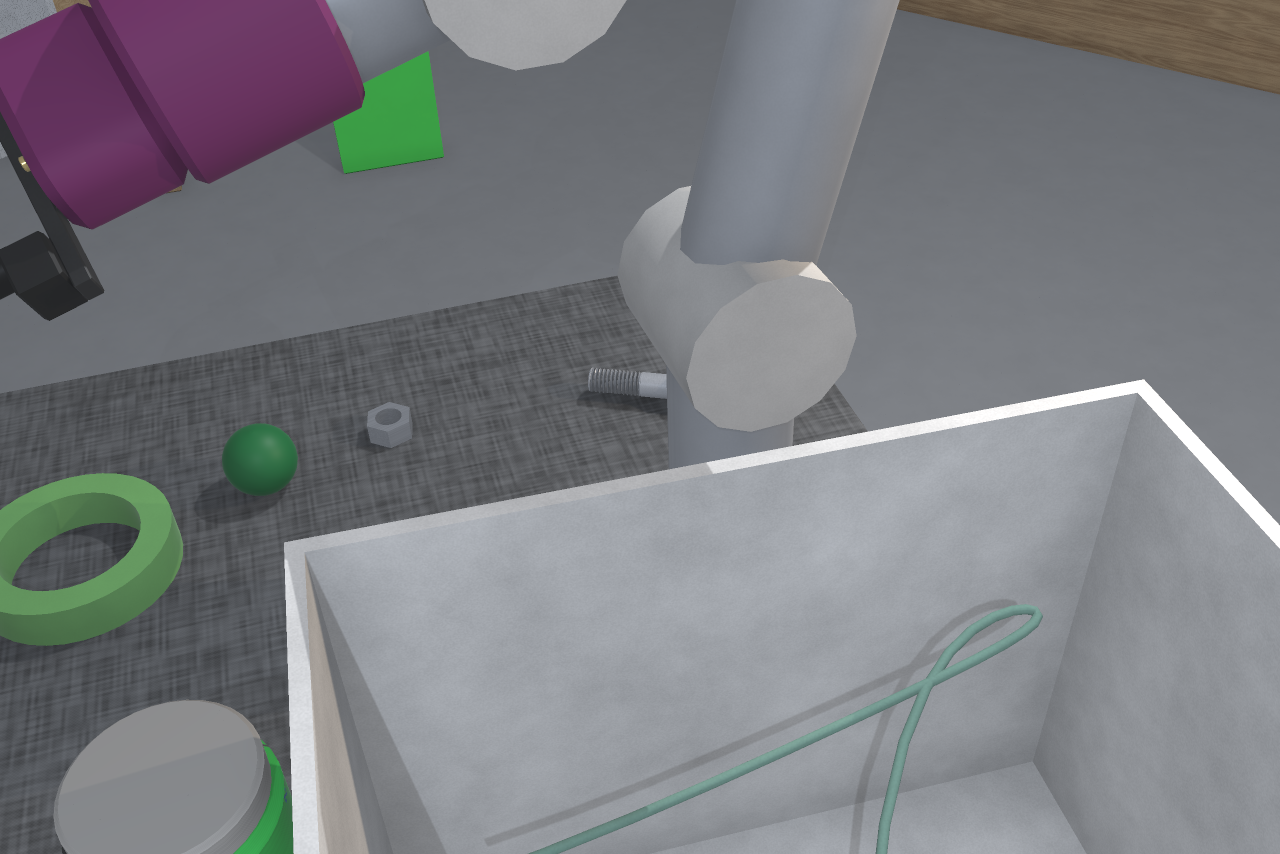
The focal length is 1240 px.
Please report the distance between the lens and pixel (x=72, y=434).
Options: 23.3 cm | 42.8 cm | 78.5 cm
78.5 cm
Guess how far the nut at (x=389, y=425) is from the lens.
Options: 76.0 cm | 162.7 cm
76.0 cm
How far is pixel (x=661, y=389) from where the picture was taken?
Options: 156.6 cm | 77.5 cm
77.5 cm
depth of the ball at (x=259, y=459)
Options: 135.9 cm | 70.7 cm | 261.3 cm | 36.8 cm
70.7 cm
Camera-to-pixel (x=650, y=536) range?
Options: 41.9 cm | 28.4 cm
41.9 cm
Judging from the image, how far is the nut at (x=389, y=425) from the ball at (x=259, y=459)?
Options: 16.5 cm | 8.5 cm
8.5 cm
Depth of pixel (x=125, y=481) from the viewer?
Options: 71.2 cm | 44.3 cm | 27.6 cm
71.2 cm
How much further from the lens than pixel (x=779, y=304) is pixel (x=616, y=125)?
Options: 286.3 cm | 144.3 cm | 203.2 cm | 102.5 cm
203.2 cm
